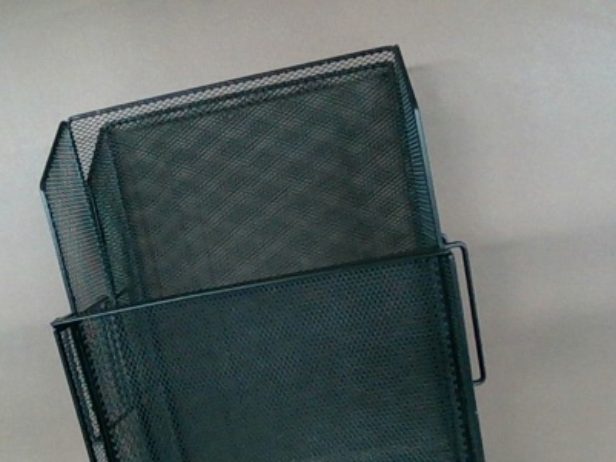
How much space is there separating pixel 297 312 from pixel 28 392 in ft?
0.860

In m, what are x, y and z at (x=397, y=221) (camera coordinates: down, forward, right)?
(-0.007, 0.493, 0.072)

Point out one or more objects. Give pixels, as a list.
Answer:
- two-tier mesh basket [274, 349]

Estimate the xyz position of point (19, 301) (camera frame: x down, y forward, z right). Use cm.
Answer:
(6.3, 51.8, -26.0)

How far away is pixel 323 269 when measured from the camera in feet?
1.176

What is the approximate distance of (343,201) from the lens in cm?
49.4

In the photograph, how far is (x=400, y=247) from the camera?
1.624ft

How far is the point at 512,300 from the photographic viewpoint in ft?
1.628

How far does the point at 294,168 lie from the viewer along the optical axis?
493 mm

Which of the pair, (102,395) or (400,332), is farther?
(400,332)

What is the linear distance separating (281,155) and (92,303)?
0.624 ft

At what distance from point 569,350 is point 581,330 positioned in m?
0.019

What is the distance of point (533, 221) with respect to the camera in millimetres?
490

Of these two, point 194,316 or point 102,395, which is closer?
point 102,395

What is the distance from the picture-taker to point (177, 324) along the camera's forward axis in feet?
1.671

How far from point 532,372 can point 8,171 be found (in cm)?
48.1

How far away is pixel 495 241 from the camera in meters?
0.493

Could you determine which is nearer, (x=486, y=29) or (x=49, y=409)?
(x=486, y=29)
